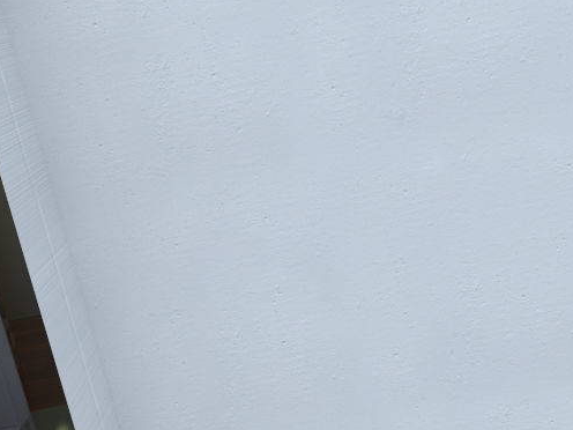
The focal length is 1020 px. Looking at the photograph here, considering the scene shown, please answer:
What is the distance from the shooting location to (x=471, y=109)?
5.14 feet

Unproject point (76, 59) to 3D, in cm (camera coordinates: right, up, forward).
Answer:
(-32, 24, 158)

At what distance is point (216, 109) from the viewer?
1583 mm

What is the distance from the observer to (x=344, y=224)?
1.62 meters

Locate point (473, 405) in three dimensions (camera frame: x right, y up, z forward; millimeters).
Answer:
(308, -313, 1677)

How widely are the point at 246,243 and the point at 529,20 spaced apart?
55 centimetres

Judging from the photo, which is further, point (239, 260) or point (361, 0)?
point (239, 260)

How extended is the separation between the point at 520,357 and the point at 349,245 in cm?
34

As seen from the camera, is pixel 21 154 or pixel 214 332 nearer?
pixel 21 154

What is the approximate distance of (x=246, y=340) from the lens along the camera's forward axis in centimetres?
167

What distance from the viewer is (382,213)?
1.61 m

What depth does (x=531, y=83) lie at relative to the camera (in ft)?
5.10

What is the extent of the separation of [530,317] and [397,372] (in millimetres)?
232

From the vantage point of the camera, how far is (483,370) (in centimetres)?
166

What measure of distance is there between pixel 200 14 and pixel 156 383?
604 mm

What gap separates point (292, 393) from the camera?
1.69 meters

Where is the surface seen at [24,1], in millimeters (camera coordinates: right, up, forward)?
(-396, 322, 1559)

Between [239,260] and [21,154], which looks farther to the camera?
[239,260]

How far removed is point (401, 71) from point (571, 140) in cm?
28

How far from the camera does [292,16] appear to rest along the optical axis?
1546 mm

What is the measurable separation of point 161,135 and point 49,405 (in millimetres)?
4525
